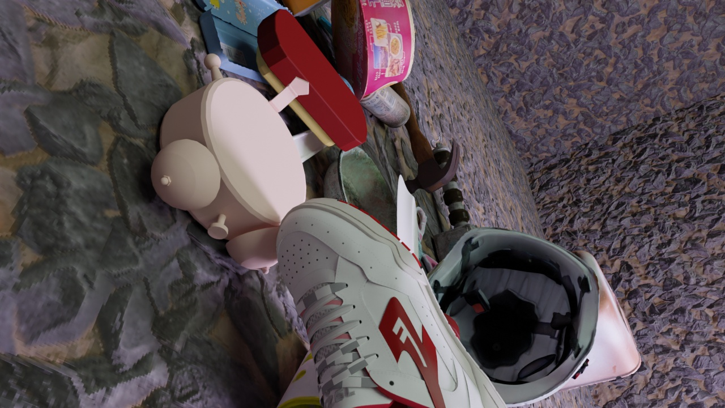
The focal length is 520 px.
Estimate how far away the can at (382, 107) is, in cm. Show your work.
Opposite edges: (371, 93), (405, 124)
True size ~ 7.6 cm
Apparent size = sqrt((405 - 371)**2 + (124 - 93)**2) = 46 px
Distance = focal length * true size / apparent size = 520 * 7.6 / 46 = 85.9 cm
